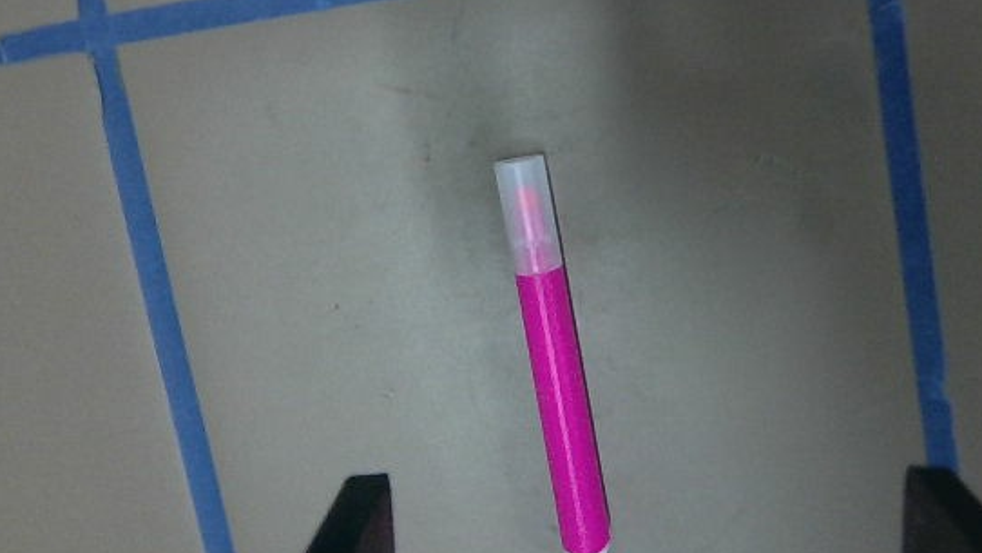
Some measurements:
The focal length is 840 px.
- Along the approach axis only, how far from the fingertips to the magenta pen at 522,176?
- 4.0 inches.
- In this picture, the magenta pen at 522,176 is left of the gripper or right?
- Left.
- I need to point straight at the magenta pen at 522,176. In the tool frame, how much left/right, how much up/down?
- Left by 1.2 inches and up by 2.0 inches.
